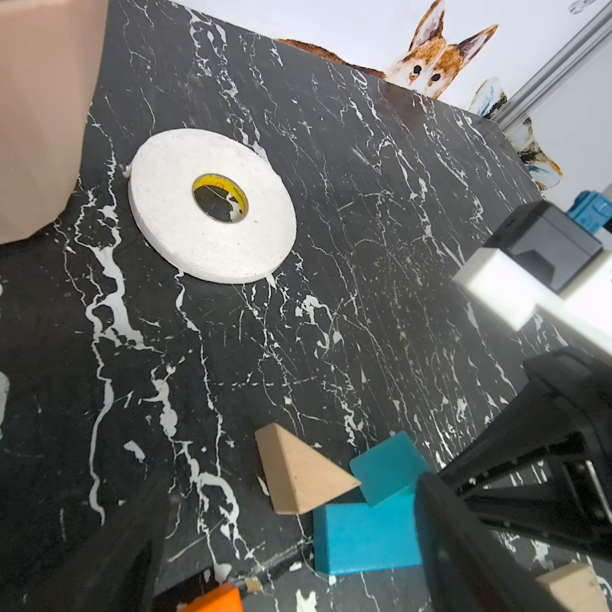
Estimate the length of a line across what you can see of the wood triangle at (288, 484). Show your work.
Physical span ~ 3.7 cm
Edge pixels: (273, 507), (313, 449)
Span in the image = sqrt((313 - 273)**2 + (507 - 449)**2) = 70 px
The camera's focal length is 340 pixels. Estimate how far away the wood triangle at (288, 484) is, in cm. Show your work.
Depth = focal length * physical span / span in the image = 340 * 3.7 / 70 = 18.0 cm
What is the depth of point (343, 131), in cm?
38.4
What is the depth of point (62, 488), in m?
0.148
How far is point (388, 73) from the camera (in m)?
0.521
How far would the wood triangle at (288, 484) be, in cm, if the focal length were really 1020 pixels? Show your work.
Depth = focal length * physical span / span in the image = 1020 * 3.7 / 70 = 53.9 cm
